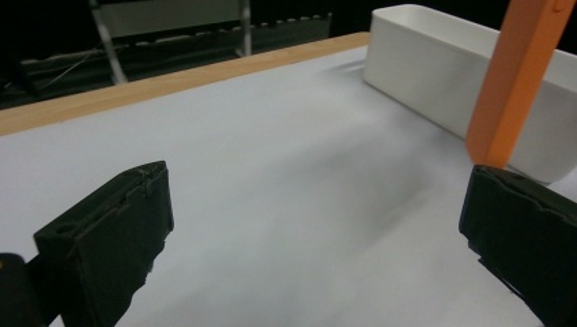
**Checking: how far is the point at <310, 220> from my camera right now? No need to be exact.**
10 inches

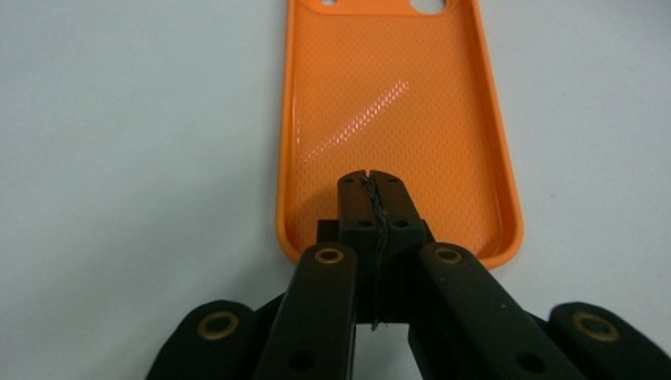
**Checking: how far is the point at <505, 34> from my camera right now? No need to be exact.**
6 inches

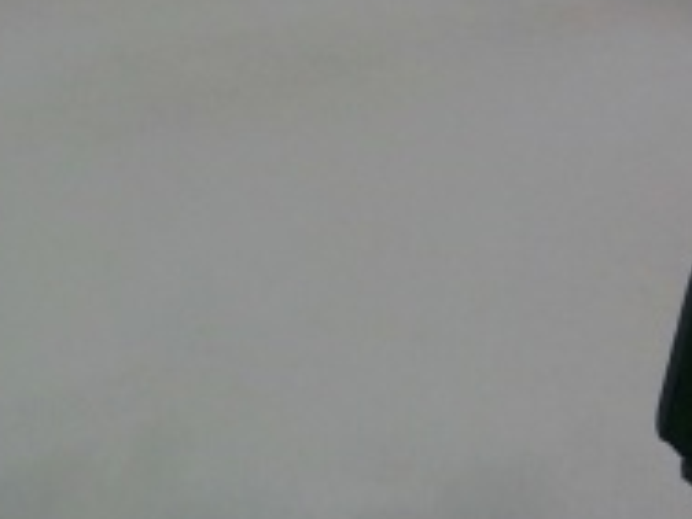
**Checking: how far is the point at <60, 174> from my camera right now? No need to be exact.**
10 inches

